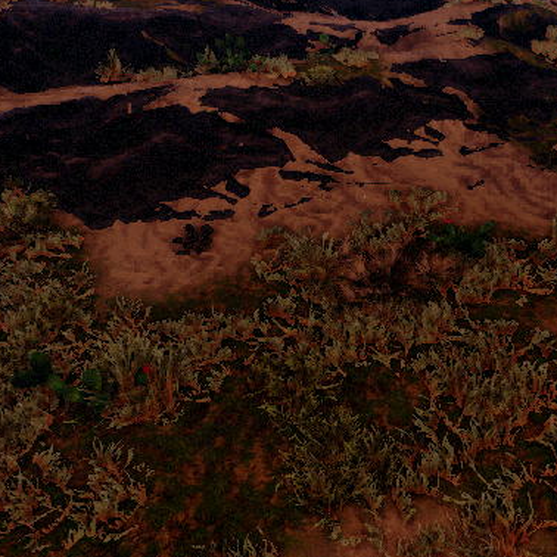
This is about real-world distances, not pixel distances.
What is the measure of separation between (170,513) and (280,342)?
1.42 metres

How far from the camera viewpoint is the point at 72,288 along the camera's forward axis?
4758 millimetres

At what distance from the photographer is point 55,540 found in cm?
260

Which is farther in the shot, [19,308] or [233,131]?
[233,131]

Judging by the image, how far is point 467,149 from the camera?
6.26 m

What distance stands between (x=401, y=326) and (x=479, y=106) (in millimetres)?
5067

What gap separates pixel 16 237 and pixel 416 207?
4.41 m

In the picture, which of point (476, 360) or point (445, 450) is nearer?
point (445, 450)

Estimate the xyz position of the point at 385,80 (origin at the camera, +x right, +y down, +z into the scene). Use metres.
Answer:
(1.72, -3.15, 7.13)

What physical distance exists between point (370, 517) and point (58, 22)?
9040 mm

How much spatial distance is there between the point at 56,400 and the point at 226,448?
138 centimetres

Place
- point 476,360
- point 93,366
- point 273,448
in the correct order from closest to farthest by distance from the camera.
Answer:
point 273,448, point 476,360, point 93,366

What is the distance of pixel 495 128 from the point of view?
6669 millimetres

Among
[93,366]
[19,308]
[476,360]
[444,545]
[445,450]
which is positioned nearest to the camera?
[444,545]

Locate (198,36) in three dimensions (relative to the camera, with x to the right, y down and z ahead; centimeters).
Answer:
(-145, -457, 887)

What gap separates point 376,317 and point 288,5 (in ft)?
31.0

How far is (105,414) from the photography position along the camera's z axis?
11.0ft

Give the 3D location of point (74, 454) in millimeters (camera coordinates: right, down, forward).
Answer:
(-1194, 1047, 3125)

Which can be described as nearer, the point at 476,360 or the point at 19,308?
the point at 476,360

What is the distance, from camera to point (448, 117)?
6761mm

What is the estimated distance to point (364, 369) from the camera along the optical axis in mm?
3285

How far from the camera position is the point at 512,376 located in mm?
2817

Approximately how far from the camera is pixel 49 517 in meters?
2.73
